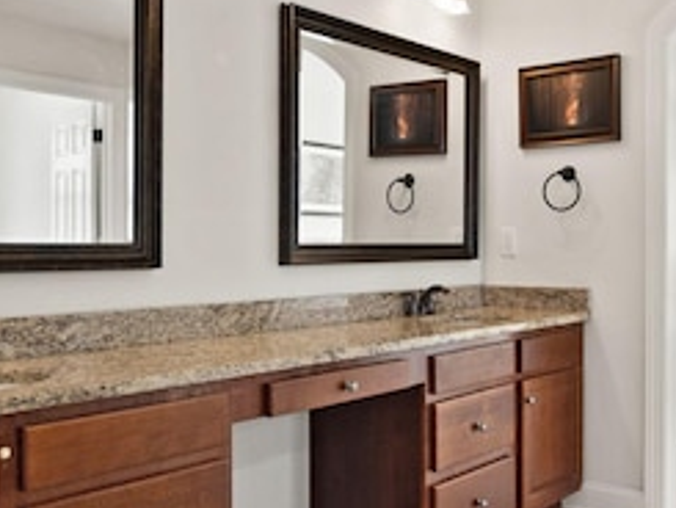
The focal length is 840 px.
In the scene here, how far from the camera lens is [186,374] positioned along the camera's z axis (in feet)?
6.81

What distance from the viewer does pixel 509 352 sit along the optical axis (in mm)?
3098

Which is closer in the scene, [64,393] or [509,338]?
[64,393]

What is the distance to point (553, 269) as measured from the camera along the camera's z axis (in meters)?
3.61

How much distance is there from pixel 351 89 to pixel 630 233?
128 cm

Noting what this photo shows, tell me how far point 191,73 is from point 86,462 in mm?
1303

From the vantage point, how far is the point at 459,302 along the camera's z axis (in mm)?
3665

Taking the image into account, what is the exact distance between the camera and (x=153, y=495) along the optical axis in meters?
2.03

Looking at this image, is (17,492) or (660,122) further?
(660,122)

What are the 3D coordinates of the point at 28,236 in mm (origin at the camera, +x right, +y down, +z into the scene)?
(-787, -49, 2383)

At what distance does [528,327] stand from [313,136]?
3.49 ft

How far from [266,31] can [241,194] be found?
1.88ft

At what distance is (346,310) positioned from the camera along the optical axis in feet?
10.5

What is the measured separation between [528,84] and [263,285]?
1.56 m

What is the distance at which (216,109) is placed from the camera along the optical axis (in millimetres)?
2795

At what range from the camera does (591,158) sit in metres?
3.48

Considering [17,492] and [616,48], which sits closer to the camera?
[17,492]

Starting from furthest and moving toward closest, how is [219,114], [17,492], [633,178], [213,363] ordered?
1. [633,178]
2. [219,114]
3. [213,363]
4. [17,492]

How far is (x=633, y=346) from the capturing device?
336cm

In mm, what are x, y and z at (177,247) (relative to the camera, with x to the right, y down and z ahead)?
(-470, -22, 2712)

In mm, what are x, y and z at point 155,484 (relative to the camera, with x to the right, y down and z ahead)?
(-400, 527, 2038)

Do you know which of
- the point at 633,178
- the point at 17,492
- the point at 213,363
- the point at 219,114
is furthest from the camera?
the point at 633,178

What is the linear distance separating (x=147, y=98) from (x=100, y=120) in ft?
0.50
